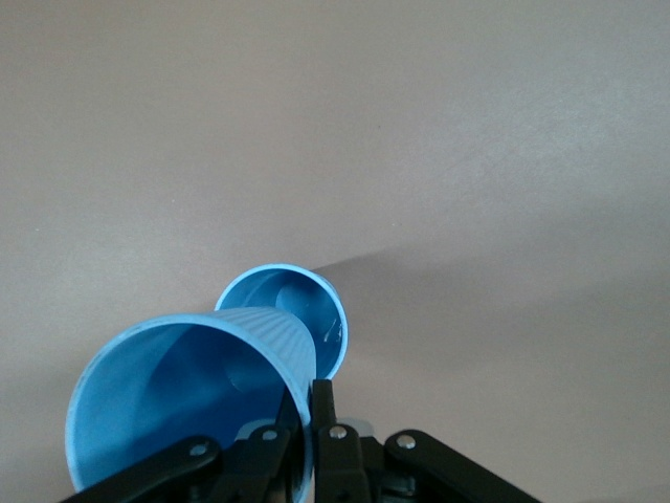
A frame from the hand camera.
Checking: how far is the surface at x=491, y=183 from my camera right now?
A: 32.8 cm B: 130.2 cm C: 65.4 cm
A
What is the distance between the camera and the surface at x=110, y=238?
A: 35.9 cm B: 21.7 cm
A
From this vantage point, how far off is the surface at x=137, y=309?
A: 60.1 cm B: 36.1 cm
B
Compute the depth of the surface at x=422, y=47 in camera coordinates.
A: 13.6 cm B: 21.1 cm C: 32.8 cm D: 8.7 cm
C
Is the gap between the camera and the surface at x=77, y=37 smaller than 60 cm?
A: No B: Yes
B
